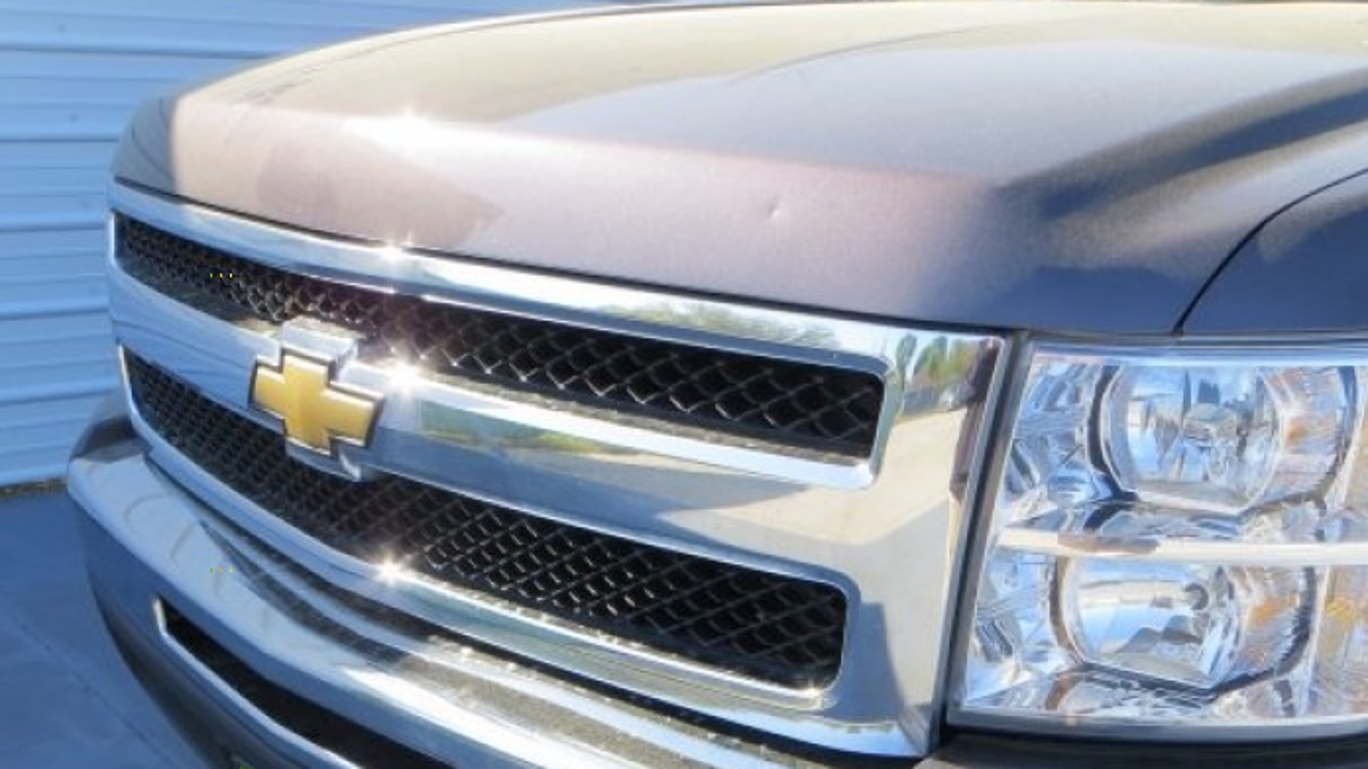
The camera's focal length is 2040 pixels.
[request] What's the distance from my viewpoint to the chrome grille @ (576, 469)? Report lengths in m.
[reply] about 1.92 meters
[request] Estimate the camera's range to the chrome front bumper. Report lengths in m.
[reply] about 1.97 meters
